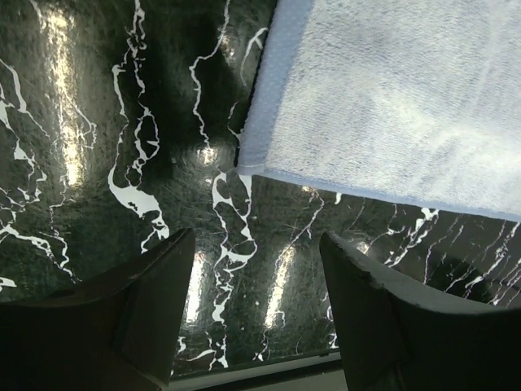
### How much left-right adjustment before the fingers are lined up with the plain light blue cloth towel seen at x=387, y=101?
A) left: 7.6cm
B) right: 7.6cm
B

### The plain light blue cloth towel seen at x=387, y=101: how far in front of the fingers, along the direction the hand points?
A) 8.3cm
B) 18.1cm
A

